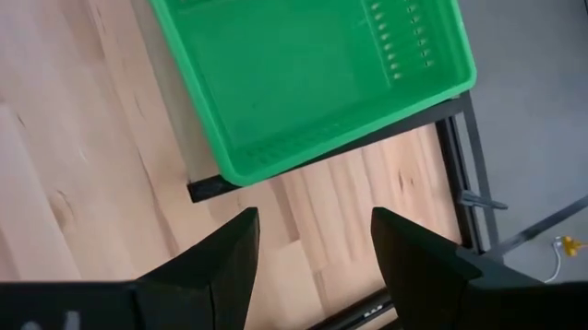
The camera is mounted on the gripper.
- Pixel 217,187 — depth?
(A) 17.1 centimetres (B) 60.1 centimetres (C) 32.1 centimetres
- A
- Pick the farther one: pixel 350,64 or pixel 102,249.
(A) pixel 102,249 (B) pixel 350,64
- A
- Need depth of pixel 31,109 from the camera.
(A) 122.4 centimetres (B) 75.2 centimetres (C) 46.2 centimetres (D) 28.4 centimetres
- D
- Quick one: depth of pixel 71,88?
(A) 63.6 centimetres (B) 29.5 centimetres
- B
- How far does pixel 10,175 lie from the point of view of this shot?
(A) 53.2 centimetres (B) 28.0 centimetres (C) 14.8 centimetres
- B
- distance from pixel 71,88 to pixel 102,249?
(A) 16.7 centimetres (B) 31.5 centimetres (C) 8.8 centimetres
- A
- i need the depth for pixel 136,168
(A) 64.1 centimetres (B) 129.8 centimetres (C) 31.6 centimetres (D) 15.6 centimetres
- C
